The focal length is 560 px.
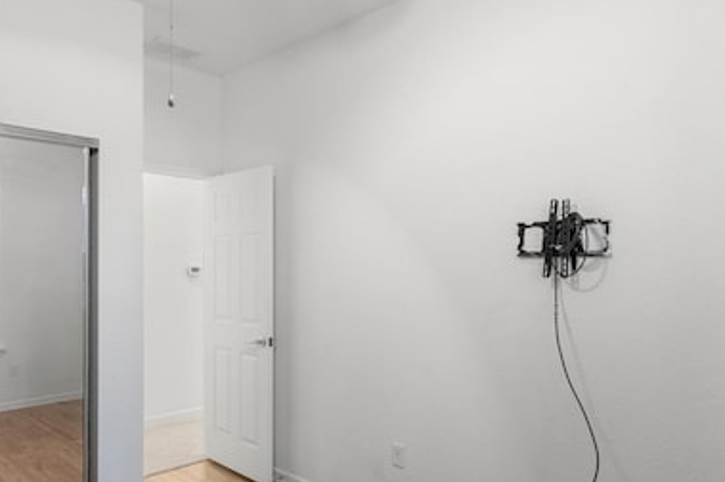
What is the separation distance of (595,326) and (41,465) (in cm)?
276

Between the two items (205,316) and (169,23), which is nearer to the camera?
(169,23)

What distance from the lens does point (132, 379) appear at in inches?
121

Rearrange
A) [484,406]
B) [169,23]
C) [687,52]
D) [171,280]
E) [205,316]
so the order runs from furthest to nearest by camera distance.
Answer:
[171,280]
[205,316]
[169,23]
[484,406]
[687,52]

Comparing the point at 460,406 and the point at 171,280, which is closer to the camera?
the point at 460,406

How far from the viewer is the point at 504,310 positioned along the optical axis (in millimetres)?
2725

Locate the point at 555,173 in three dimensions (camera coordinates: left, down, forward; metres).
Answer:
(-0.87, -0.30, 2.60)

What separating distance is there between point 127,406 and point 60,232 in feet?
3.35

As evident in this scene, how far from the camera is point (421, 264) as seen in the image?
3073mm

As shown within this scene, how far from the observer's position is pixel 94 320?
2.94 metres

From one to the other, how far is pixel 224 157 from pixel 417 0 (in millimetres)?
1980

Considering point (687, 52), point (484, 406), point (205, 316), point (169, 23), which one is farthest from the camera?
point (205, 316)

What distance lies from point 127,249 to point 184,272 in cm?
223

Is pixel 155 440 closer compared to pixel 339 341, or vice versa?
pixel 339 341

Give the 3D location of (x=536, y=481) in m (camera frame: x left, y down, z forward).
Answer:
(-0.79, 1.10, 2.58)

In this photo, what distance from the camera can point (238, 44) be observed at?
12.6ft

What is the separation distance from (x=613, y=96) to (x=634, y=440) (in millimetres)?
1426

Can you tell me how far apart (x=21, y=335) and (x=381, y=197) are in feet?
6.64

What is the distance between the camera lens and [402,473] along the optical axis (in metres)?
3.11

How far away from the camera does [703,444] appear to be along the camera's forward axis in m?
2.15

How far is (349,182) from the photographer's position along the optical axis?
3469 millimetres

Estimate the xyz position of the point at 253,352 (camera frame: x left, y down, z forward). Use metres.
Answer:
(0.76, 0.78, 3.84)

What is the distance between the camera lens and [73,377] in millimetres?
2859
